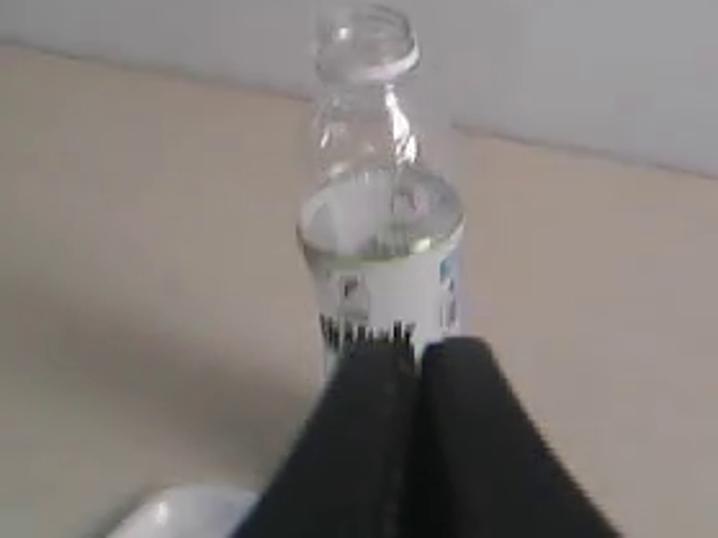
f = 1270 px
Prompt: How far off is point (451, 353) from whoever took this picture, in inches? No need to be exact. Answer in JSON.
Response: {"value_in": 5}

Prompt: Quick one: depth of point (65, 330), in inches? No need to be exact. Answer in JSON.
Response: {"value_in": 29}

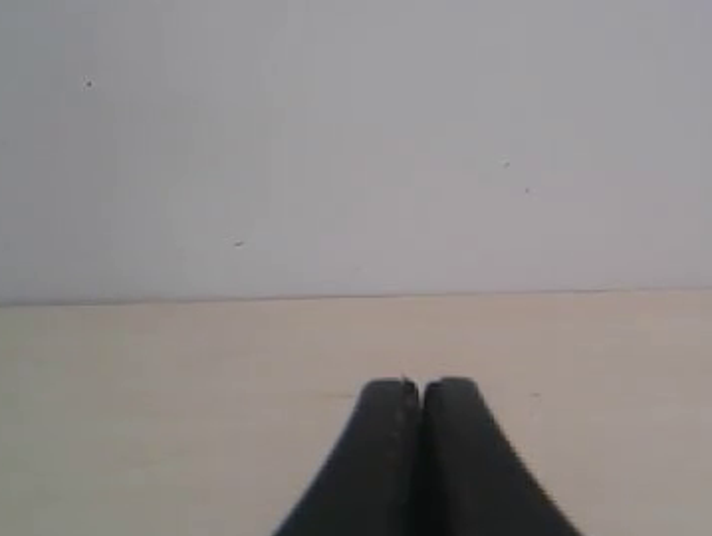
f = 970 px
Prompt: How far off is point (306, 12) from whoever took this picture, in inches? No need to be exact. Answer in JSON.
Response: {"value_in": 26}

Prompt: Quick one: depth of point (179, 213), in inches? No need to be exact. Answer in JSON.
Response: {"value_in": 28}

